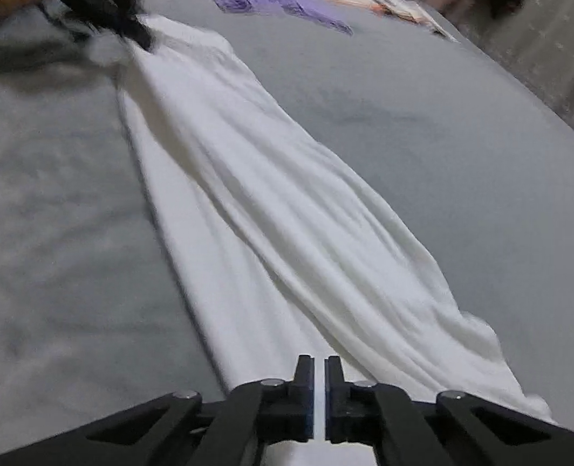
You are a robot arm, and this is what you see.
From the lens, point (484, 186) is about 19.4 in away.
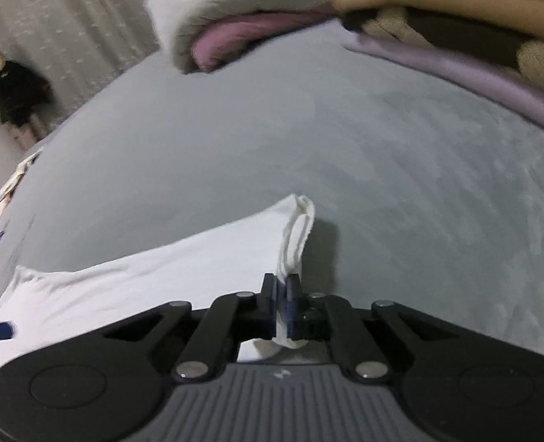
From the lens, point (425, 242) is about 6.2 in away.
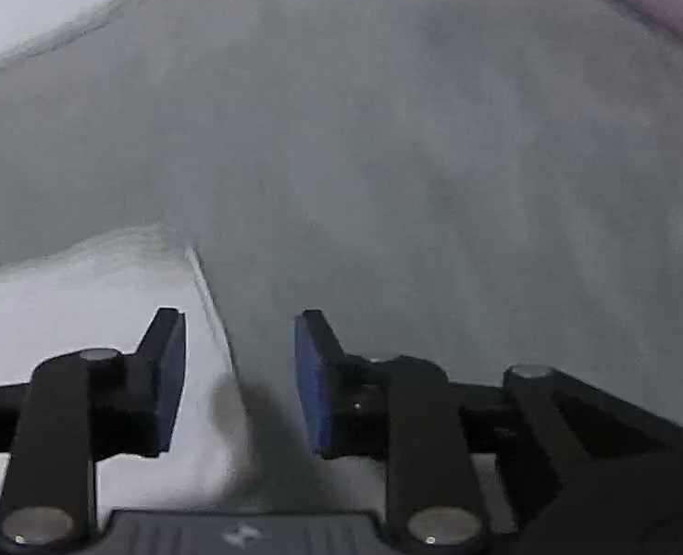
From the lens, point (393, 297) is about 7.4 in away.
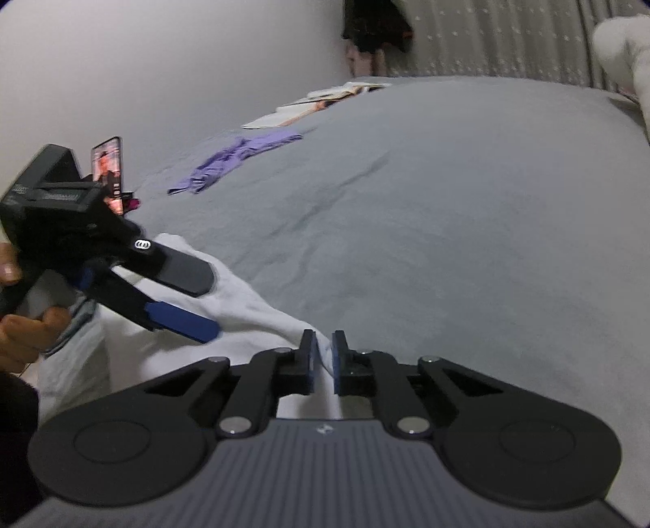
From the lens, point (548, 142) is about 14.0 in away.
